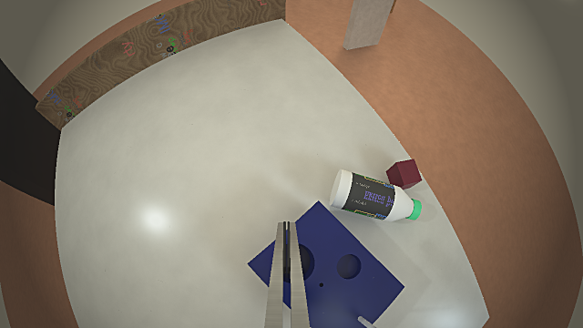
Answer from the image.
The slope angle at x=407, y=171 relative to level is 0°.
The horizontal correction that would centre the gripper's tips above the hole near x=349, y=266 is 8.0 cm.
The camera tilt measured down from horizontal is 66°.
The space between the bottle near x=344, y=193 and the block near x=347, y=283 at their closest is 1.6 cm.
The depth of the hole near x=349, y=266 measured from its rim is 1.2 cm.
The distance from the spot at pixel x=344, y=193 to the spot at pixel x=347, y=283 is 10.8 cm.
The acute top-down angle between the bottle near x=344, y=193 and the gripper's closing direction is 17°.
